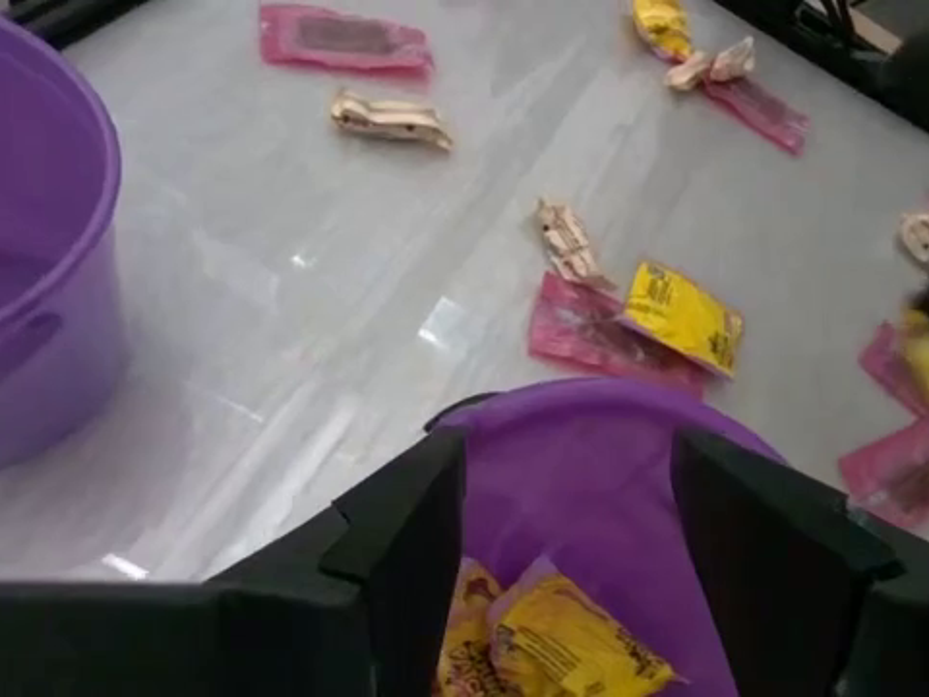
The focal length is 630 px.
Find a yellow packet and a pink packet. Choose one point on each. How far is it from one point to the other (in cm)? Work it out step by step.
Yellow packet: pixel (674, 312), depth ≈ 38.8 cm
Pink packet: pixel (579, 337), depth ≈ 36.5 cm
Difference in the image plane ≈ 6.3 cm
Depth difference = 38.8 - 36.5 = 2.3 cm
Total distance = √(difference in the image plane² + depth difference²) = √(6.3² + 2.3²) = 6.7 cm
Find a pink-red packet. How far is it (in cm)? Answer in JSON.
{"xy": [920, 467], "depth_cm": 40.7}
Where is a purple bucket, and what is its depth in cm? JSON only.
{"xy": [8, 337], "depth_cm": 16.6}
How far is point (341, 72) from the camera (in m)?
0.41
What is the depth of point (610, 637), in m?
0.24
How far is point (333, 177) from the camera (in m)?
0.37
